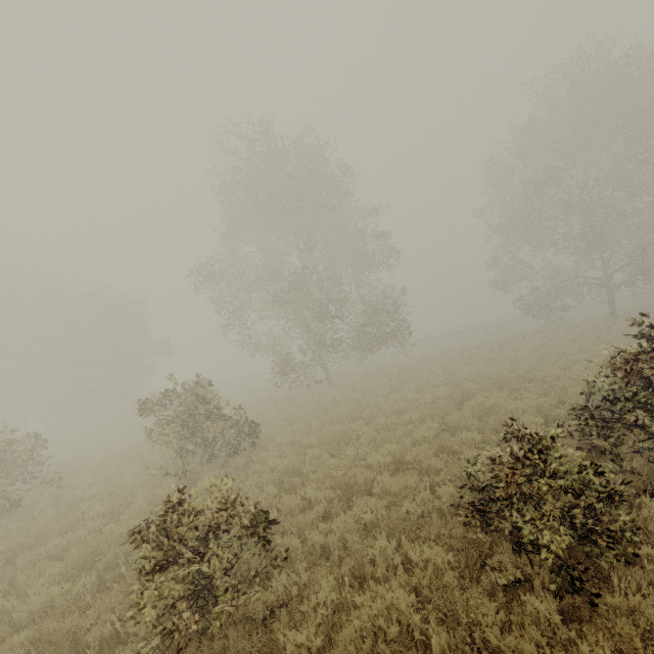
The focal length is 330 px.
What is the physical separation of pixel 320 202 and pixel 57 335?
25693 millimetres

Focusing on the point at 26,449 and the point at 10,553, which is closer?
the point at 10,553

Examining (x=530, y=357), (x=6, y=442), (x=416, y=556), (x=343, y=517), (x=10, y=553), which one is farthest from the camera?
(x=530, y=357)

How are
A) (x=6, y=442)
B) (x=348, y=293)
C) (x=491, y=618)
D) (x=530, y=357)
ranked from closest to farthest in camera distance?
(x=491, y=618)
(x=6, y=442)
(x=530, y=357)
(x=348, y=293)

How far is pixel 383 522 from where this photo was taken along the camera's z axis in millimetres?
5656

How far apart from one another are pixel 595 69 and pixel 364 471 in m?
28.7

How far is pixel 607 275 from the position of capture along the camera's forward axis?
24.7m

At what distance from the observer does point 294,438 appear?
12703 mm

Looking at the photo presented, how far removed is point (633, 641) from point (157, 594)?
4.94 m

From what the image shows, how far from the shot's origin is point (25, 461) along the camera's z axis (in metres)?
12.3

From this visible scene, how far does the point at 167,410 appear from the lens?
1044 centimetres

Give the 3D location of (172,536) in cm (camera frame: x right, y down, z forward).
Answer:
(-208, 282, 440)

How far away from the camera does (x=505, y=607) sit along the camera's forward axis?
4094 millimetres

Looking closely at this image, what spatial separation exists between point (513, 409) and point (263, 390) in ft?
67.5

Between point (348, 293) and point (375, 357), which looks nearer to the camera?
point (348, 293)

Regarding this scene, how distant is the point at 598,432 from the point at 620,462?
0.78 m

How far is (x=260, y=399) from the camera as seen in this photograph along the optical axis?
76.4ft

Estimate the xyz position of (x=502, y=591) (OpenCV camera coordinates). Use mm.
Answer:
(2351, 3544, 4387)

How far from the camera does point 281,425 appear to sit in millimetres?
14227

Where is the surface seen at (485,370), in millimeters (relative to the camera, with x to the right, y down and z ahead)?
(7798, 2131, 16047)

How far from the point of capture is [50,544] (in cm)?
769

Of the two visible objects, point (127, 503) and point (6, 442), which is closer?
point (127, 503)
